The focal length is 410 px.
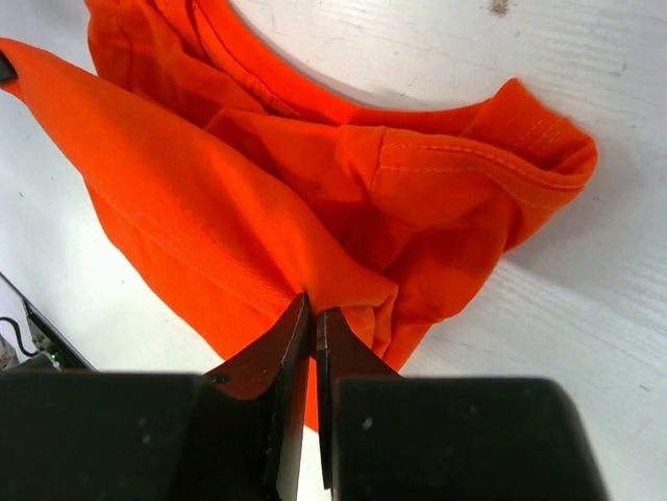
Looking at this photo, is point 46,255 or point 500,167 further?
point 46,255

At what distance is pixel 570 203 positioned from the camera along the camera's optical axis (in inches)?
5.67

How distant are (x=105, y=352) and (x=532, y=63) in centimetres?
52.3

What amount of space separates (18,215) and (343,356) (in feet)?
1.881

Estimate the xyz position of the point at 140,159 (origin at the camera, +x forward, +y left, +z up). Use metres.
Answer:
(0.174, 0.083, 0.042)

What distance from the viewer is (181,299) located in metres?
0.267

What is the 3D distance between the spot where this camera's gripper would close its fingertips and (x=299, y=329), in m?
0.043

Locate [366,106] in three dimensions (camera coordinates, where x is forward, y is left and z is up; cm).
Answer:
(17.6, -1.4, 6.5)

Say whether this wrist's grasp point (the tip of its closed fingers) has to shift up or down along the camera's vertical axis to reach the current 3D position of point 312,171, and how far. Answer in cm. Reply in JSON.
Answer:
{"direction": "up", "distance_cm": 5.5}

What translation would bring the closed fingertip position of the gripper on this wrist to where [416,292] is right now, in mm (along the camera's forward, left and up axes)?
(26, -42, 1)

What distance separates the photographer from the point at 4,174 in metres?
0.473

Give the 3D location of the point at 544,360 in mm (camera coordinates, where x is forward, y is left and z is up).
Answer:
(171, -89, -44)

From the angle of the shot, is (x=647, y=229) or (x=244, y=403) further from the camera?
(x=647, y=229)

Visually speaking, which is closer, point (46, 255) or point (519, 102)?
point (519, 102)

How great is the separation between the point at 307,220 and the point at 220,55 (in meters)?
0.111

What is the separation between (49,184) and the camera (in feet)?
1.334

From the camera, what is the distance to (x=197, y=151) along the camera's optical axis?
17.4 cm

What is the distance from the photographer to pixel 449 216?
15.3 cm

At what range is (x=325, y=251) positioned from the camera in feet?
0.493

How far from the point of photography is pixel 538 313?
0.543 feet

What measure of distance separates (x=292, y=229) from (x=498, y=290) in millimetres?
91

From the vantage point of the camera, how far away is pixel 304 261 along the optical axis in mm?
145

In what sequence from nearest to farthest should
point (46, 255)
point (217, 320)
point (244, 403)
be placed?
point (244, 403), point (217, 320), point (46, 255)

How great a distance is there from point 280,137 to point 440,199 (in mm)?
81

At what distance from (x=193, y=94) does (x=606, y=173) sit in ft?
0.636

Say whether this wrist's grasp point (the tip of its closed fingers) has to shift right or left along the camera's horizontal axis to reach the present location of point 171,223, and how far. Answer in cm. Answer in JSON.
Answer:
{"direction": "left", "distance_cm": 6.2}

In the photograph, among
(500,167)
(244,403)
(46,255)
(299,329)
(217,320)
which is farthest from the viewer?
(46,255)
